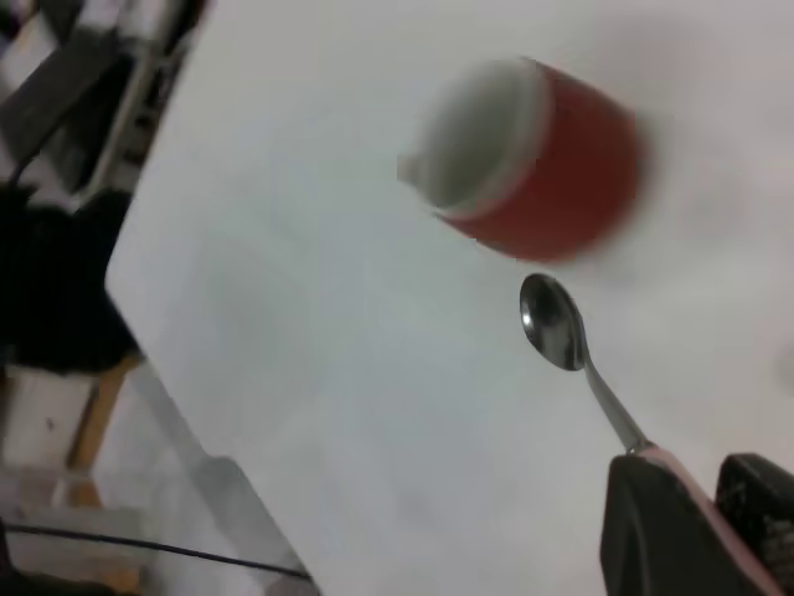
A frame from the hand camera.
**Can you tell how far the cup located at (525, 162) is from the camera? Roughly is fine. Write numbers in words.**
Three hundred twenty-three millimetres

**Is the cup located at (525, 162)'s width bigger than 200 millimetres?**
No

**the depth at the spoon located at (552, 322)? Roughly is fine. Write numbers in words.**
Two hundred four millimetres

